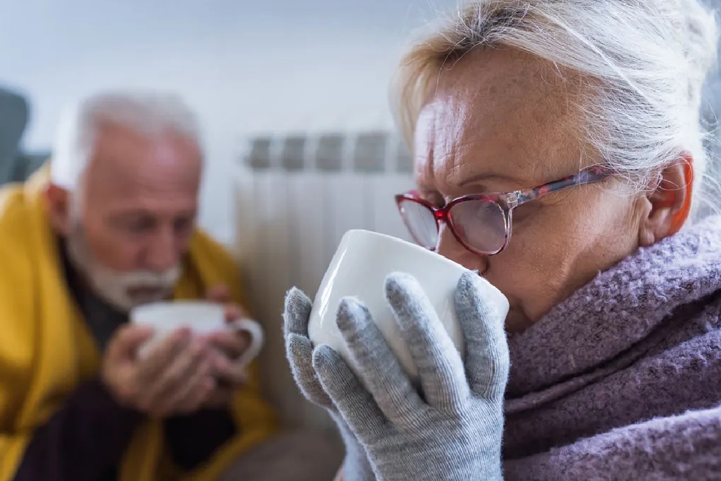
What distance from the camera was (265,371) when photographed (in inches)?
57.5

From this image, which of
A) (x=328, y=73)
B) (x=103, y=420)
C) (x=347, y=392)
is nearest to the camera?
(x=347, y=392)

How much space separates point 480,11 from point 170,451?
1.11m

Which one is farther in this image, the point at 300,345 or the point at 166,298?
the point at 166,298

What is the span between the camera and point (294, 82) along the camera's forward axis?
4.85 ft

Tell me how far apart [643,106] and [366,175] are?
63 centimetres

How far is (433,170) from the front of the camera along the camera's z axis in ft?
2.20

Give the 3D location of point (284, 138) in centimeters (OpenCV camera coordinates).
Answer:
(-16, -22, 132)

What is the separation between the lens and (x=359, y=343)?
0.48m

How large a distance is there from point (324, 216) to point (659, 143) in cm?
75

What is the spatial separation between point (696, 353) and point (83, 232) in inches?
45.4

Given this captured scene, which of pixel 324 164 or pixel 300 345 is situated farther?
pixel 324 164

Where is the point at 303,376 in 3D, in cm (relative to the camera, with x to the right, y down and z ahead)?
(-5, 12, 57)

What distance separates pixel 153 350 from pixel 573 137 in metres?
0.79

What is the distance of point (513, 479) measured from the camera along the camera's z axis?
23.7 inches

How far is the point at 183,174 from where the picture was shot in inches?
49.9

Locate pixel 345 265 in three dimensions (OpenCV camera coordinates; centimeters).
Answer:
(-1, 2, 53)

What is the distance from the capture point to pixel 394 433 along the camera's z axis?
512 millimetres

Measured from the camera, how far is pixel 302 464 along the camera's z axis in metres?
1.23

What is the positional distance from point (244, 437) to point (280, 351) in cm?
20

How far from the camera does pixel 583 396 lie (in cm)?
59

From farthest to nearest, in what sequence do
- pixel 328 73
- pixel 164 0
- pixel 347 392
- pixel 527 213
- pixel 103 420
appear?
pixel 164 0, pixel 328 73, pixel 103 420, pixel 527 213, pixel 347 392

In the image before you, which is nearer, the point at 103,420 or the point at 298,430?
the point at 103,420
